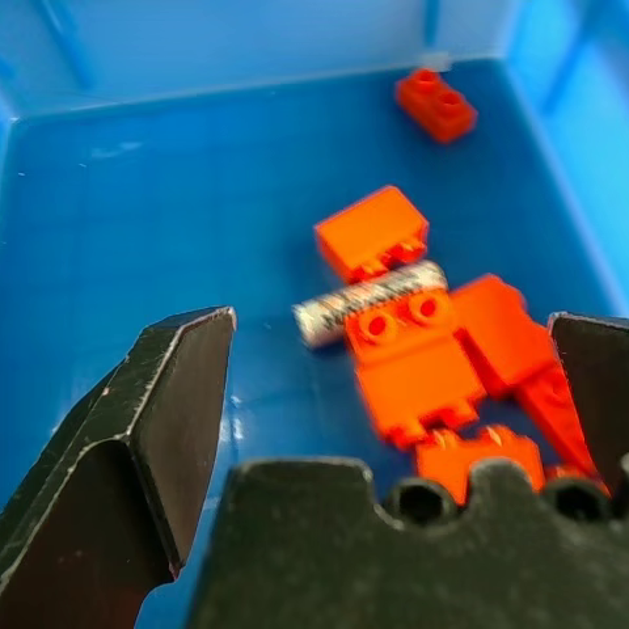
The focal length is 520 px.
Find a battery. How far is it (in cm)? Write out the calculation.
Location: (321, 315)
Opposite edges: (300, 329), (444, 276)
Size in pixels = sqrt((444 - 300)^2 + (329 - 276)^2) = 153 px
True size ≈ 4.7 cm
Depth = focal length * true size / size in pixels = 520 * 4.7 / 153 = 16.0 cm
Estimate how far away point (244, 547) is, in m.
0.05
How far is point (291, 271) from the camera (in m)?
0.18
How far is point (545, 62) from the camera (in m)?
0.20
